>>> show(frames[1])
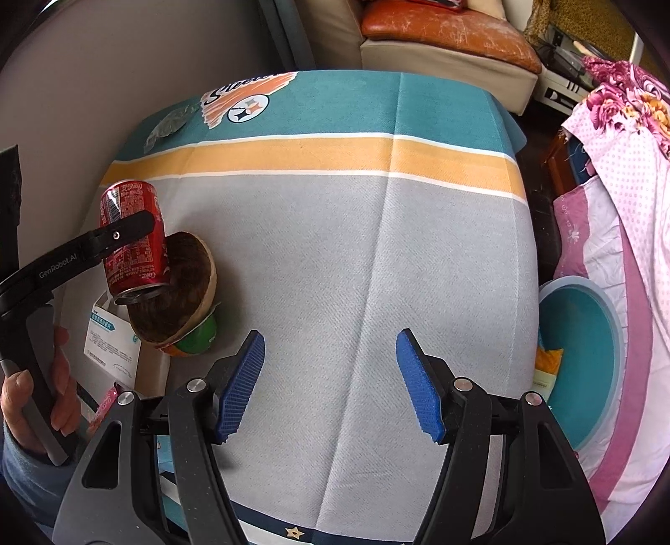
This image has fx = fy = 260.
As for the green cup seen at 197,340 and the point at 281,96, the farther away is the point at 281,96.
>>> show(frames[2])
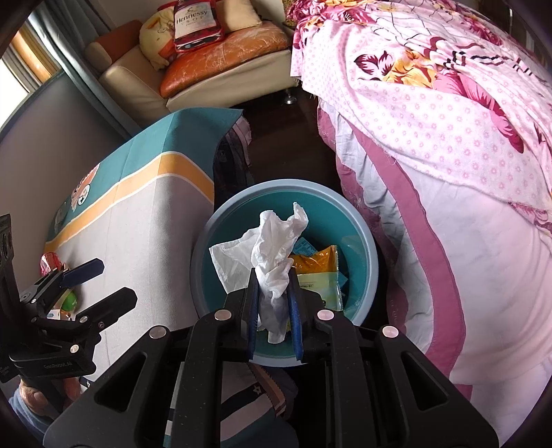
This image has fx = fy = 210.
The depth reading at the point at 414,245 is 23 centimeters.
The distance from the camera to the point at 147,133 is 37 centimeters.
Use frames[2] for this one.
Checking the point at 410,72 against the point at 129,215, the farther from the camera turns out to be the point at 129,215.
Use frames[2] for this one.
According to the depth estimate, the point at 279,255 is 11 centimeters from the camera.
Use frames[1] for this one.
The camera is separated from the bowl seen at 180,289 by 18 centimeters.
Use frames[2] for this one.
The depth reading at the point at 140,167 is 31 centimeters.
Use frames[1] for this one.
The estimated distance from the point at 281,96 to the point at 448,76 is 72 centimeters.
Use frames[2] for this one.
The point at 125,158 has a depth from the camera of 36 centimeters.
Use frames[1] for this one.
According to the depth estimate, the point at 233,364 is 9 centimeters from the camera.
